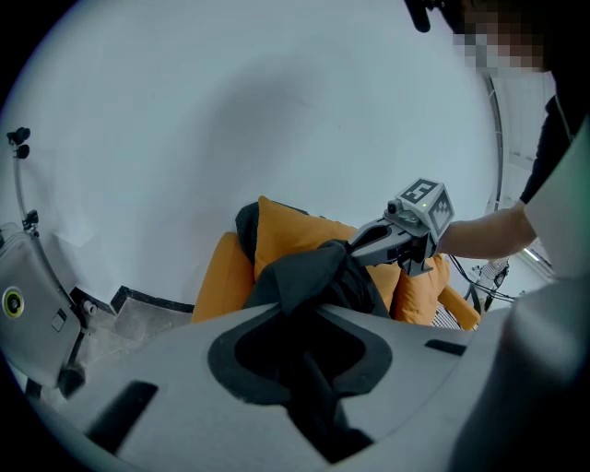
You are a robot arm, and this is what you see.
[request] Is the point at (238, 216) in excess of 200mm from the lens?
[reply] yes
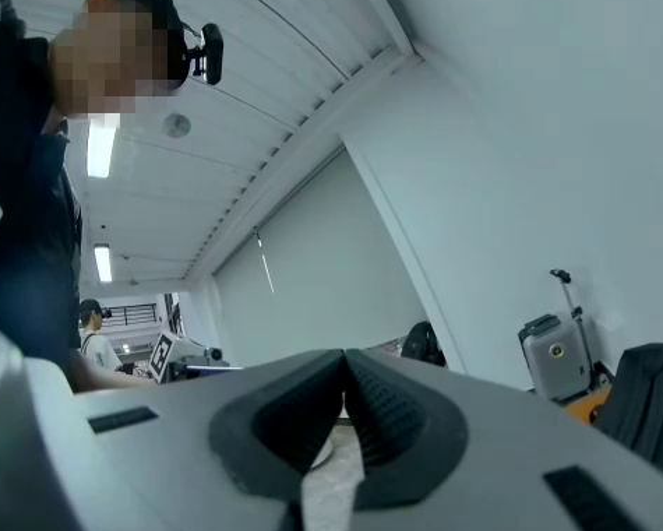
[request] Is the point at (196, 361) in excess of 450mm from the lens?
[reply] no
